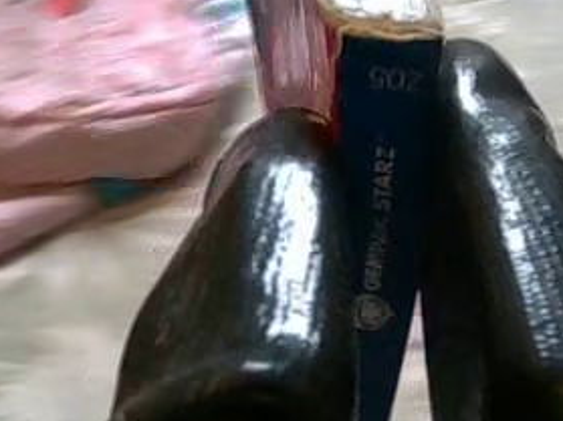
(1) depth check: point [85, 254] vs point [71, 95], which is farther
Reply in plain English.
Solution: In this photo, of point [85, 254] and point [71, 95], the more distant one is point [71, 95].
(2) In this image, which is closer: point [376, 1] or point [180, 51]? Reply in plain English.
Solution: Of point [376, 1] and point [180, 51], the camera is closer to point [376, 1].
(3) How far does point [33, 71] lie from the point of view of this shot? Reply in plain English.
Solution: The camera's distance to point [33, 71] comes out to 0.731 m.
(4) how far away is point [196, 117] from the camera in this shot
Reply in plain English.
Solution: The z-distance from the camera to point [196, 117] is 0.643 m.
(5) Find the depth of point [95, 287]. Reply in plain English.
Solution: The depth of point [95, 287] is 0.575 m.
